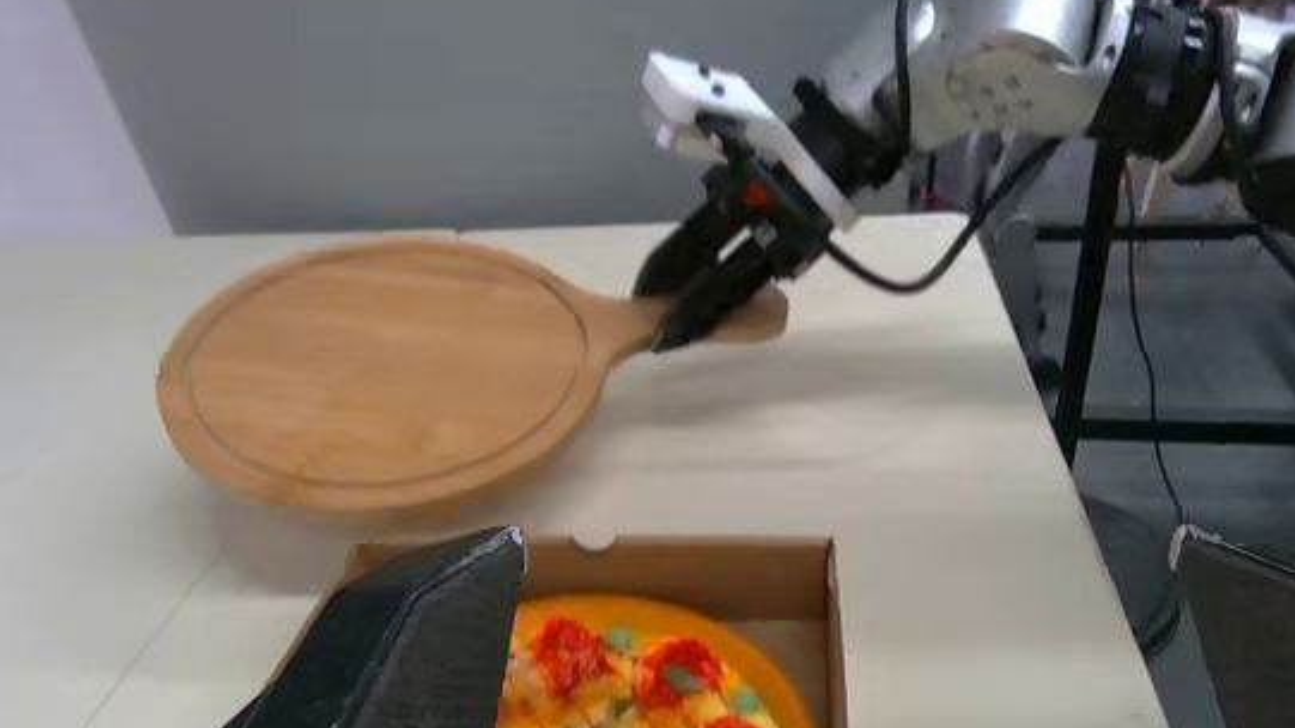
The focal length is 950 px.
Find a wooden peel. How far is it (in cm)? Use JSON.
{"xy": [386, 377], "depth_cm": 42.8}
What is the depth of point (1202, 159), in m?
0.383
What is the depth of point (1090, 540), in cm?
40.4
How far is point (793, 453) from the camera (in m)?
0.455
